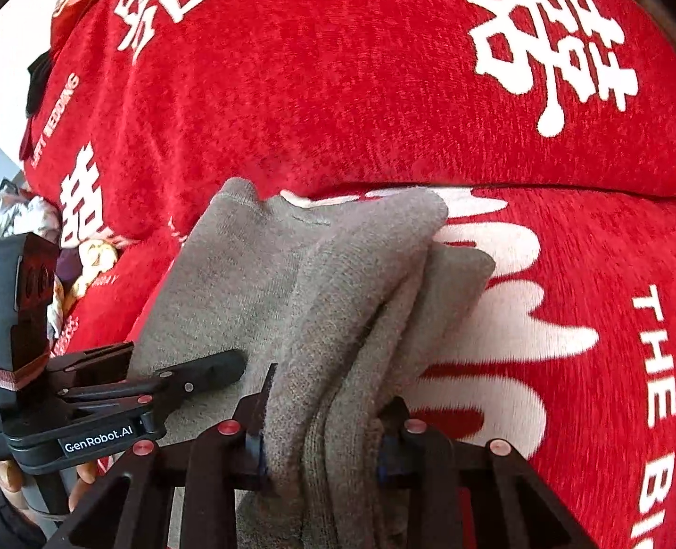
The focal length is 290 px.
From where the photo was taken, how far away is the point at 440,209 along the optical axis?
14.0 cm

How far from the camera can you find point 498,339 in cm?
15.5

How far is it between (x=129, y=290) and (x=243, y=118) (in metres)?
0.406

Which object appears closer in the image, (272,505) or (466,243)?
(272,505)

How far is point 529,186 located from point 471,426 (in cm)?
23.1

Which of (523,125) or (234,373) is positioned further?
(523,125)

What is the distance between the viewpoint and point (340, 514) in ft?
0.226

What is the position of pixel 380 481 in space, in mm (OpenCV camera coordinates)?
(13, 59, 67)

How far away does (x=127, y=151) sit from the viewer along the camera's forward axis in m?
0.330

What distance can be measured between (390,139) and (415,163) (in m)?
0.032

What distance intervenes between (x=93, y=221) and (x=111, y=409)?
626 mm

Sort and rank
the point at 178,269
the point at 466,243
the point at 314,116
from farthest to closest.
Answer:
1. the point at 314,116
2. the point at 466,243
3. the point at 178,269

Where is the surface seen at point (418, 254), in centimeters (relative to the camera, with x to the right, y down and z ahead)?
(3.4, -0.9, 11.9)

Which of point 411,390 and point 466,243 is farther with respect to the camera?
point 466,243

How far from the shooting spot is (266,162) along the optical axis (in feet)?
0.994

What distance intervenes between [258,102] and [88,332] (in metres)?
0.538

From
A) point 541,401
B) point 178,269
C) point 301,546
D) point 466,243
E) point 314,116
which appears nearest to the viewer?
point 301,546

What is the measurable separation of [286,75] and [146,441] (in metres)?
0.296

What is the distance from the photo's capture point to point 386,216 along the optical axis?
0.462 ft

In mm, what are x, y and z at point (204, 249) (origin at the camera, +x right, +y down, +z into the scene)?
(-92, -19, 185)

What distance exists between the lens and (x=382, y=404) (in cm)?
9.2

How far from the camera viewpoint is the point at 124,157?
1.115 feet

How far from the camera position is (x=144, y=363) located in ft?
0.472
